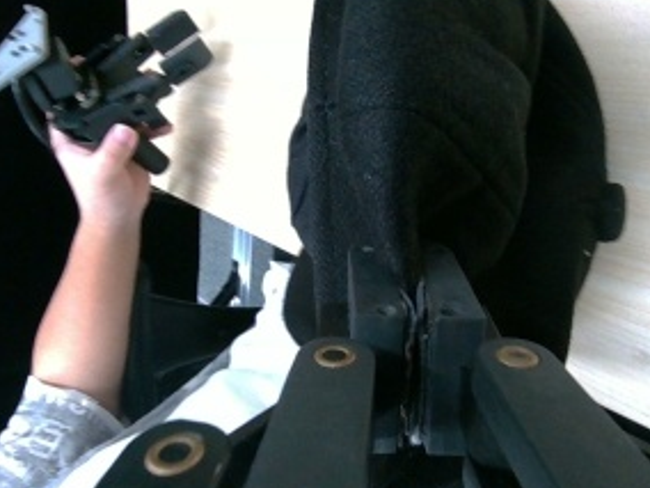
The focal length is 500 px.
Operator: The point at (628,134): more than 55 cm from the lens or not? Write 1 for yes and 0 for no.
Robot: 0
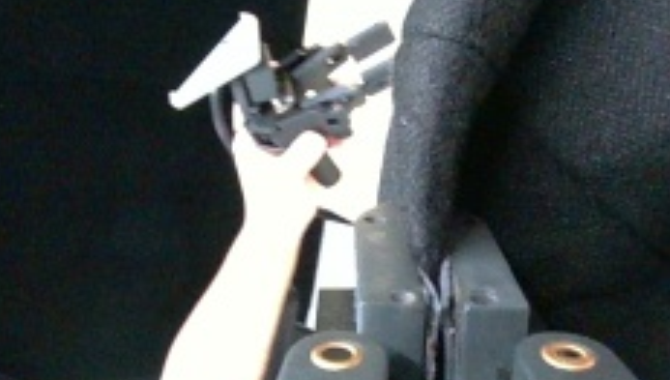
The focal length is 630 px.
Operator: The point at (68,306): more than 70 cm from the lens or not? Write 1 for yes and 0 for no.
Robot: 1
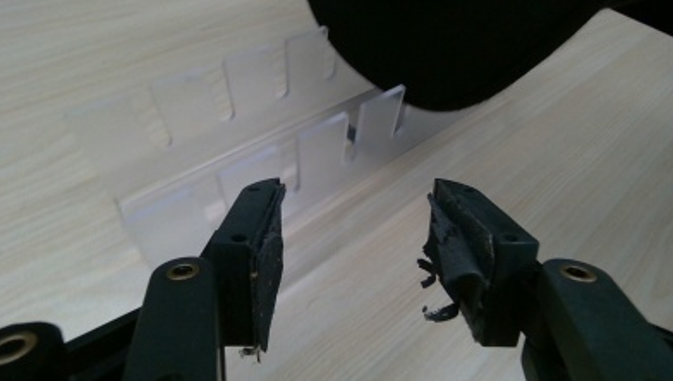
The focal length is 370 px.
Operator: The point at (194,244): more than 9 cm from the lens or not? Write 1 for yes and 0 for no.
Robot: 1
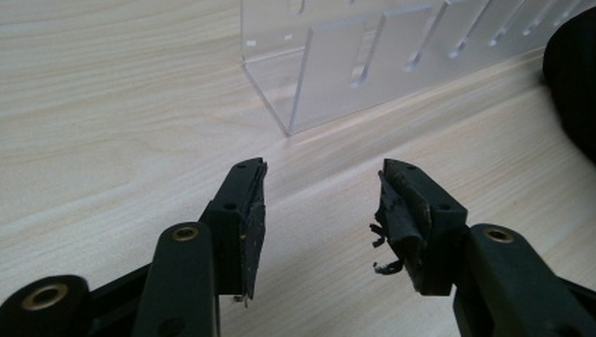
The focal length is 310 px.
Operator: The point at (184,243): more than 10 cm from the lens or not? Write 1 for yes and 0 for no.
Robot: 0
